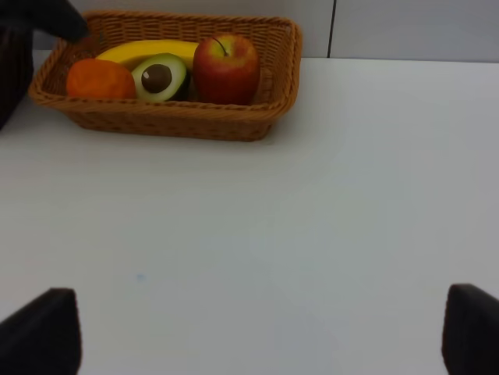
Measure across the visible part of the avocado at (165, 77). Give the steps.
Real span ≈ 6.7 cm
Endpoints: (135, 80), (190, 75)
Span in pixels = √((190 − 135)² + (80 − 75)²) = 55 px
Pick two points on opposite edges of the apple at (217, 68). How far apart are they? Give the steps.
Real span ≈ 8.0 cm
Endpoints: (192, 68), (259, 70)
Span in pixels = √((259 − 192)² + (70 − 68)²) = 67 px
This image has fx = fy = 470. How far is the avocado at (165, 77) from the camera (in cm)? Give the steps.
Distance = focal length × real span / span in pixels = 470 × 6.7 / 55 = 57.3 cm
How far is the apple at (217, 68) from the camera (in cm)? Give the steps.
Distance = focal length × real span / span in pixels = 470 × 8.0 / 67 = 56.1 cm
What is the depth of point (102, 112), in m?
0.537
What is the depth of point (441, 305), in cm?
43.4
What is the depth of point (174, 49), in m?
0.616
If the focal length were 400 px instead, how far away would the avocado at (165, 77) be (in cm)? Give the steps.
Distance = focal length × real span / span in pixels = 400 × 6.7 / 55 = 48.7 cm
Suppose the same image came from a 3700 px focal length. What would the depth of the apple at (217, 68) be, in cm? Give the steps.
Distance = focal length × real span / span in pixels = 3700 × 8.0 / 67 = 441.8 cm
